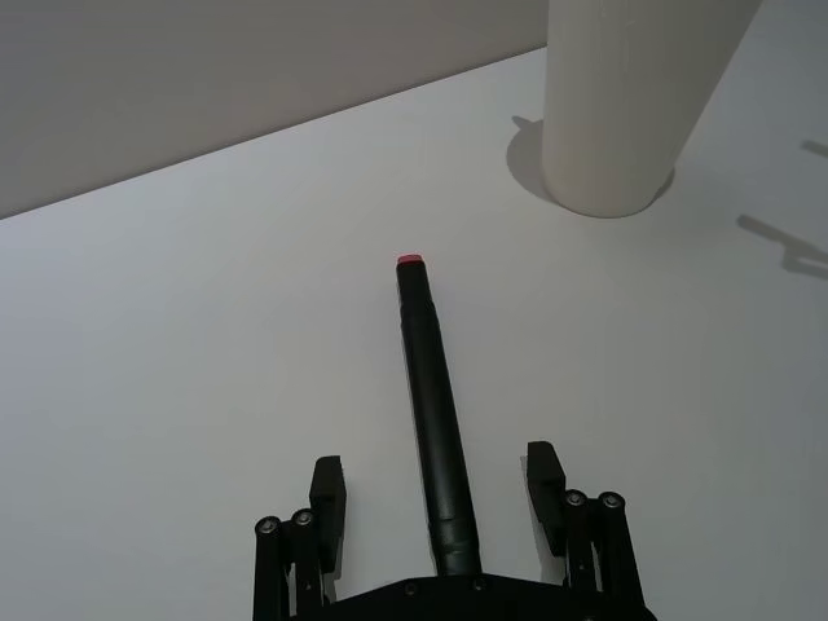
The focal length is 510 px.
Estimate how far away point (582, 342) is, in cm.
20.1
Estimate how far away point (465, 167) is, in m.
0.288
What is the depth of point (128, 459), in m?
0.167
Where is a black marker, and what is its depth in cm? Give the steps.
Position in the image: (446, 466)
Opposite edges: (414, 418), (454, 412)
Size in pixels = sqrt((454 - 414)^2 + (418 - 412)^2) = 40 px
True size ≈ 1.3 cm
Depth = focal length * true size / size in pixels = 510 * 1.3 / 40 = 16.6 cm
